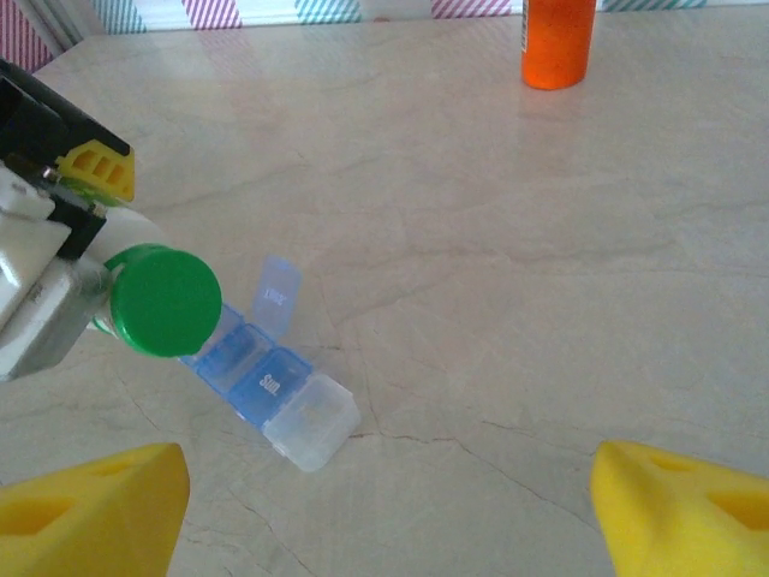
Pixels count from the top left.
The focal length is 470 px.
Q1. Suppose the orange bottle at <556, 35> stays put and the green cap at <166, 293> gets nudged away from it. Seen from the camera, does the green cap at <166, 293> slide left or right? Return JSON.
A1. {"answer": "left"}

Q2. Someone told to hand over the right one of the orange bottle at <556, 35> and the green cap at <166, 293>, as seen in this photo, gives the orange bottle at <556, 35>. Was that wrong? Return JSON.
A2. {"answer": "no"}

